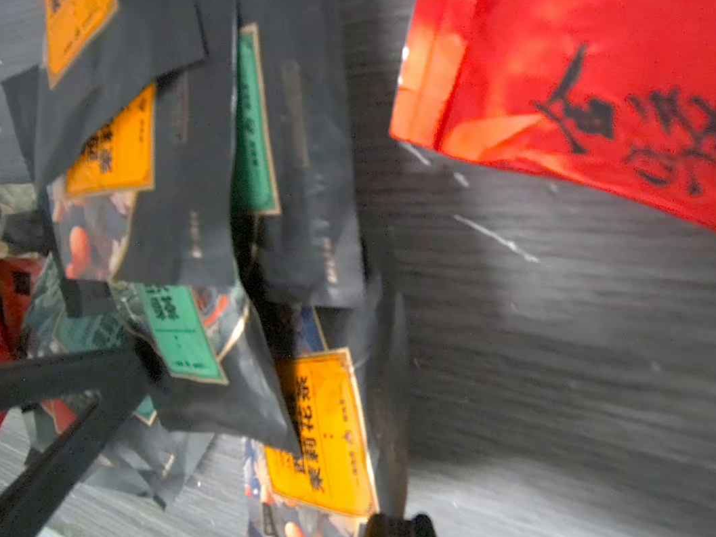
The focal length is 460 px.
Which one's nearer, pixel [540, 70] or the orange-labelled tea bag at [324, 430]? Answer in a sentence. Looking at pixel [540, 70] and the orange-labelled tea bag at [324, 430], what sits nearer the lens is pixel [540, 70].
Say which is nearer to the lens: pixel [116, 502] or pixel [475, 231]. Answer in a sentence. Pixel [116, 502] and pixel [475, 231] differ in depth, and the closer of them is pixel [475, 231].
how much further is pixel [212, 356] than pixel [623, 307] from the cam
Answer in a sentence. The difference in camera distance, pixel [212, 356] minus pixel [623, 307], is 1.3 inches.
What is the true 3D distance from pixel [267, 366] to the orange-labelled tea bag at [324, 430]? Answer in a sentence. Measured point to point, pixel [267, 366] and the orange-labelled tea bag at [324, 430] are 0.8 inches apart.
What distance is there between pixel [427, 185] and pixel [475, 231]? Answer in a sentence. Measured in 3D, the distance from pixel [427, 185] to pixel [475, 231] is 0.6 inches.
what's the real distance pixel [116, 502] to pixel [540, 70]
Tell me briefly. The straight-line distance between pixel [116, 502] and pixel [540, 70] is 10.2 inches.
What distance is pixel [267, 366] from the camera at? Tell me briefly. The camera's distance to pixel [267, 366] comes out to 4.5 inches.
